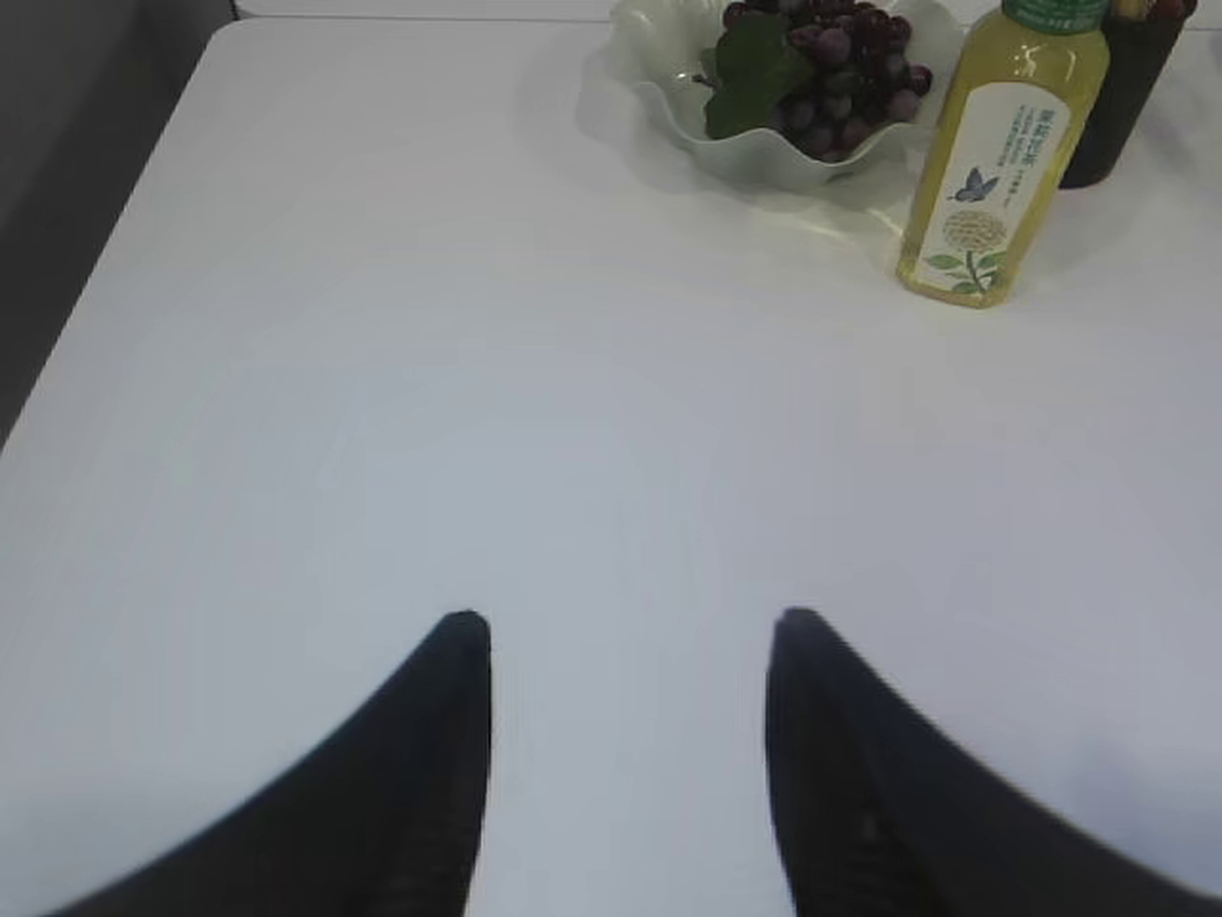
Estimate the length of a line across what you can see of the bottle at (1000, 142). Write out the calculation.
Real size ≈ 5.9 cm
Opposite edges: (939, 120), (1065, 165)
Size in pixels = √((1065 - 939)² + (165 - 120)²) = 134 px
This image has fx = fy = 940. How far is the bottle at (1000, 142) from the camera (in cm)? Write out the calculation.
Distance from the camera = focal length · real size / size in pixels = 940 · 5.9 / 134 = 41.4 cm
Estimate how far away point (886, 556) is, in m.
0.40
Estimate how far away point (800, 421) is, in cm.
44.3
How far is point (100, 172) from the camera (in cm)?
117.3
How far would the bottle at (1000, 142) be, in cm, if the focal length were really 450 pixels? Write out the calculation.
Distance from the camera = focal length · real size / size in pixels = 450 · 5.9 / 134 = 19.8 cm
